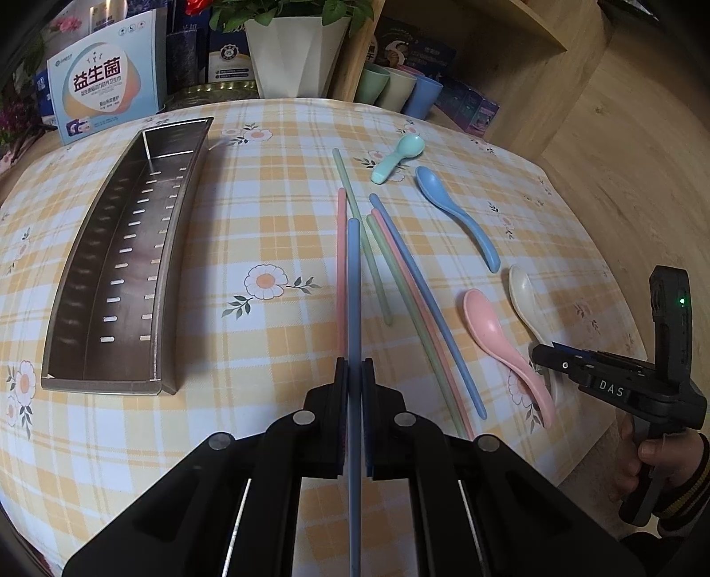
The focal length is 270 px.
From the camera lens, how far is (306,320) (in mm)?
182

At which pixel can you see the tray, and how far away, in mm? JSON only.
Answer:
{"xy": [120, 275], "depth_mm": 157}

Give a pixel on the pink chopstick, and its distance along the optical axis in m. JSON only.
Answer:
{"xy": [341, 249], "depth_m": 0.221}

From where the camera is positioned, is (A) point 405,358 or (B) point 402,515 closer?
(B) point 402,515

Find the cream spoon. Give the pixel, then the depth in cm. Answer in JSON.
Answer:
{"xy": [524, 289], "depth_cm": 24.4}

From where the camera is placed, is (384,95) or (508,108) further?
(508,108)

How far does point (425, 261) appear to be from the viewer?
24.0 cm

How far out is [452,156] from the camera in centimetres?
39.5

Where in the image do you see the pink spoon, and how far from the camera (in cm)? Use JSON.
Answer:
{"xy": [493, 333], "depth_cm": 19.9}

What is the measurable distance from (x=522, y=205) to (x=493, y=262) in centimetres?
22.4

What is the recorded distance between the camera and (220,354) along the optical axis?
0.154 meters

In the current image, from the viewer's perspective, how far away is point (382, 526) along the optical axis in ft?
0.396

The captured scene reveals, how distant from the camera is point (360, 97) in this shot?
40.1 cm

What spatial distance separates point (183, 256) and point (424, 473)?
0.209 metres

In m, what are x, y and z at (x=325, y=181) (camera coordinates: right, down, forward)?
(-0.029, -0.117, 0.266)

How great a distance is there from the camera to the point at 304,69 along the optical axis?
1.041ft

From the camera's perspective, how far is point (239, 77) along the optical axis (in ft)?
1.519

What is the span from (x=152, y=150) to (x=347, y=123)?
0.281 m

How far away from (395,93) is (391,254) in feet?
1.359

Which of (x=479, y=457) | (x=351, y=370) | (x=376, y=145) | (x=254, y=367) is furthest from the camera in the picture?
(x=376, y=145)

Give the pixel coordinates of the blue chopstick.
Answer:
(354,284)

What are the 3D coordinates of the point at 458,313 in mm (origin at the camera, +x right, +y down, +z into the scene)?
(89, 16, 218)
